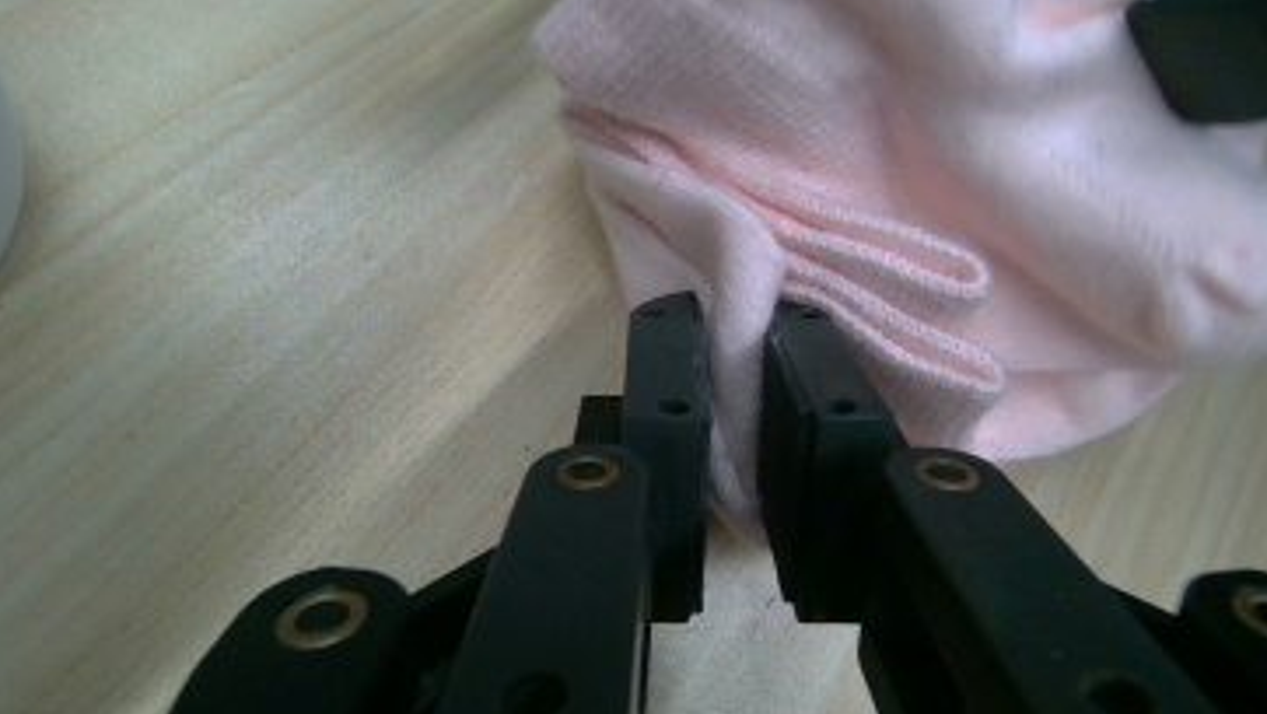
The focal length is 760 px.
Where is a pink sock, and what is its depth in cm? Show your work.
Position in the image: (887, 145)
Edges: (619, 273), (1150, 82)
Size in pixels = √((1150 - 619)² + (273 - 82)²) = 564 px
True size ≈ 6.3 cm
Depth = focal length · true size / size in pixels = 760 · 6.3 / 564 = 8.5 cm
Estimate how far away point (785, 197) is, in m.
0.09
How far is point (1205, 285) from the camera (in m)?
0.09
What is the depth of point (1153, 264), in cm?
8.6
